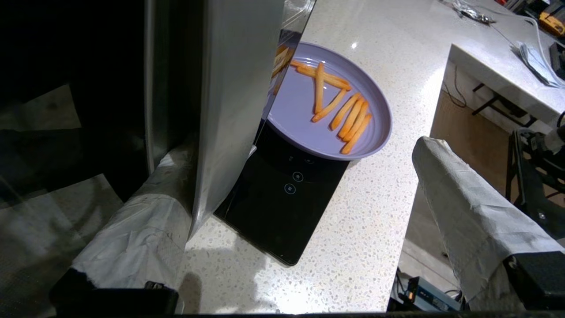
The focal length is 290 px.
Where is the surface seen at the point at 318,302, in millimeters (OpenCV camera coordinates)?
(31, 125, 255)

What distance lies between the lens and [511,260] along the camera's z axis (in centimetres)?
6.6

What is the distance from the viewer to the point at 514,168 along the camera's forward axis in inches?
22.15

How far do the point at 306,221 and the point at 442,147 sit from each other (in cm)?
19.7

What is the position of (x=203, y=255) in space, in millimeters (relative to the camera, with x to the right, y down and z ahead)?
(-69, 80, 245)

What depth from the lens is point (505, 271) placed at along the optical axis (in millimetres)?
67

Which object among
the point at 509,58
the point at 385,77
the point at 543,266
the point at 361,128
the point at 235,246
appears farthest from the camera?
the point at 509,58

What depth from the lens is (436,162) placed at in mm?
99

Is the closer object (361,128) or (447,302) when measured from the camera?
(361,128)

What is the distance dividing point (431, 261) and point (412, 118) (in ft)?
3.619

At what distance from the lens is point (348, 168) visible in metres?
0.344

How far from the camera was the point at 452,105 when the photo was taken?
2.017 metres

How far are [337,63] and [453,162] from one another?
0.355 m

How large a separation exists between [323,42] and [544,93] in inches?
23.16

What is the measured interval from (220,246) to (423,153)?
0.197m

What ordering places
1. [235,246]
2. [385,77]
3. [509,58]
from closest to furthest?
1. [235,246]
2. [385,77]
3. [509,58]

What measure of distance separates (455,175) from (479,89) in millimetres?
2675

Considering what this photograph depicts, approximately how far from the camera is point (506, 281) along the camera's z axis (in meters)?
0.066

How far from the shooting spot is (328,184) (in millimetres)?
316

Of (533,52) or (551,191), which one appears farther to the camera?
(533,52)

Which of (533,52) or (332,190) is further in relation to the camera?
(533,52)

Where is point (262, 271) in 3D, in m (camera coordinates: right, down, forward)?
(-0.018, 0.097, 0.253)

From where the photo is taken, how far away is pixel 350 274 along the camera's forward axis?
10.93 inches
